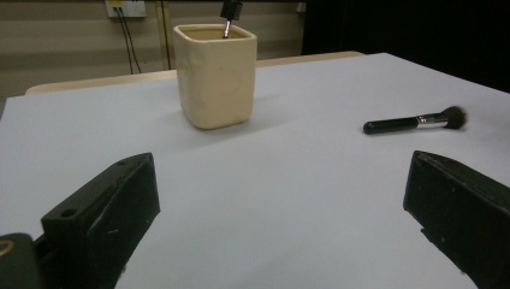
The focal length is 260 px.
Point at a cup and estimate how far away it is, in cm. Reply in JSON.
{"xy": [215, 74], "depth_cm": 28.3}
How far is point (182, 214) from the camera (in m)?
0.218
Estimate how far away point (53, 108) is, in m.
0.346
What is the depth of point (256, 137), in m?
0.321
